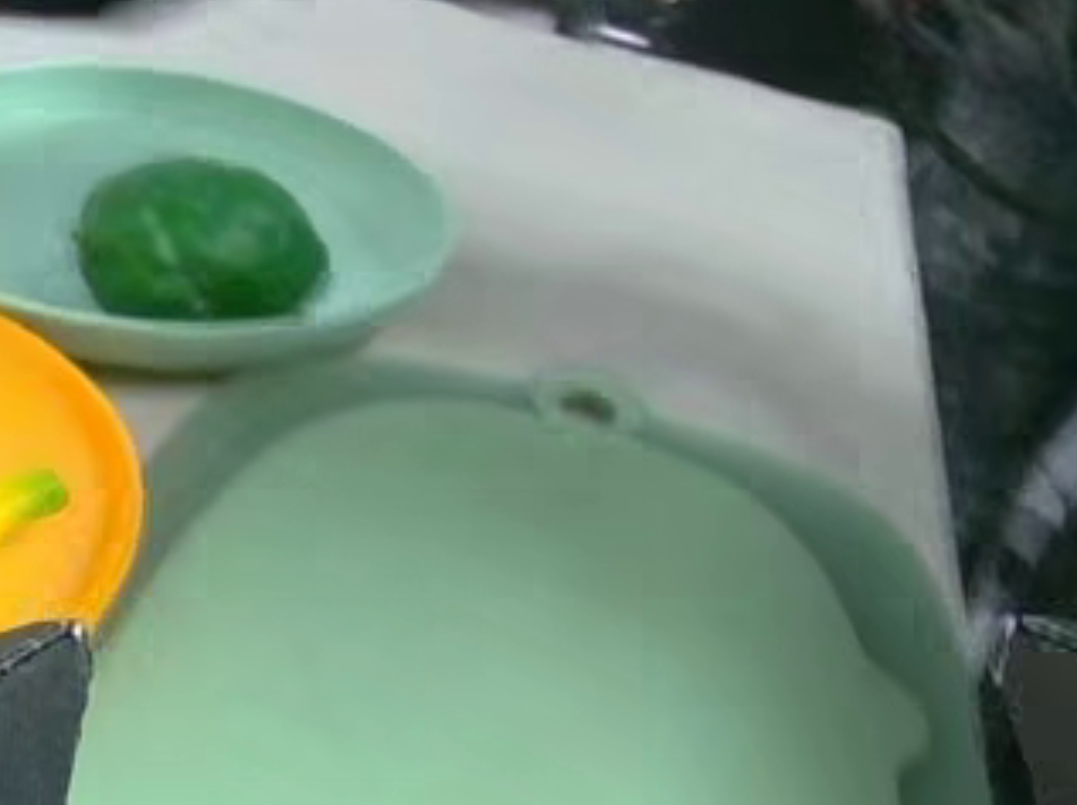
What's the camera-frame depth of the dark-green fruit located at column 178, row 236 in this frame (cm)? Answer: approximately 38.5 cm
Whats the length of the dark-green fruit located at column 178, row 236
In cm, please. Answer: approximately 7.2 cm
